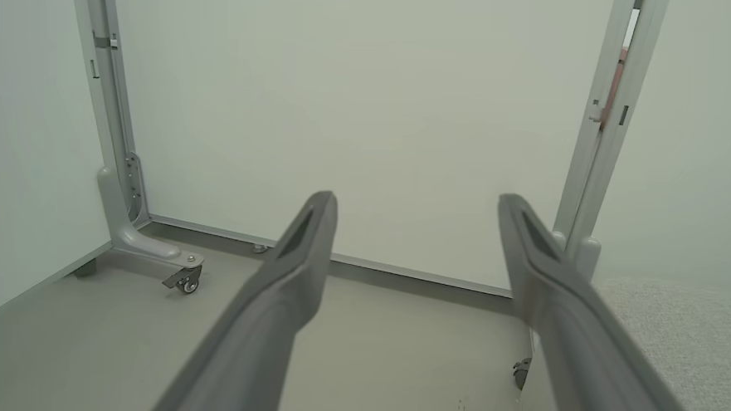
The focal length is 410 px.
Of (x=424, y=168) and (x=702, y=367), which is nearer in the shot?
(x=702, y=367)

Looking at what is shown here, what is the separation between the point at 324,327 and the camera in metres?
0.857

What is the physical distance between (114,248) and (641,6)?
3.737 ft

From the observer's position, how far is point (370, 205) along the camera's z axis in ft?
2.876

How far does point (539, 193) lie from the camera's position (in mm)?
759

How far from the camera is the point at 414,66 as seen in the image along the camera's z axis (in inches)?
28.62

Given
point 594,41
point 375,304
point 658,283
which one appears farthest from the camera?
point 375,304

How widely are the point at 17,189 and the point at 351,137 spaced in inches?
22.88

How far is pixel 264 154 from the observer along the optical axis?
0.898m

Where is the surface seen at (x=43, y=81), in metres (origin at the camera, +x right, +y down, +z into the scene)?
(-0.553, -0.213, 0.713)

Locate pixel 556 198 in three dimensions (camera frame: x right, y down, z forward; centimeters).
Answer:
(36.7, -1.2, 75.5)

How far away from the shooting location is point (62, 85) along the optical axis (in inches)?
29.47

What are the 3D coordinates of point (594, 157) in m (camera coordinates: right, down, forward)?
(0.420, -0.087, 0.706)

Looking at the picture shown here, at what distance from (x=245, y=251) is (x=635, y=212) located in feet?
2.937

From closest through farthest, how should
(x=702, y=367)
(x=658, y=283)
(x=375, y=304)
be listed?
(x=702, y=367), (x=658, y=283), (x=375, y=304)

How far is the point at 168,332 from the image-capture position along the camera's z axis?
83.7cm

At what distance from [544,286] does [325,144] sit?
2.589ft

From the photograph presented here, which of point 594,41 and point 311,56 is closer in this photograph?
point 594,41

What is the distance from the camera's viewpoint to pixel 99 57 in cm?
81.7

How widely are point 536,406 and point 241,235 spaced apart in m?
0.745

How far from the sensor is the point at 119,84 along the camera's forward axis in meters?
0.908

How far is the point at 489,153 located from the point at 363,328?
435mm

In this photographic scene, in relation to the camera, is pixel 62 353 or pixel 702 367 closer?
pixel 702 367
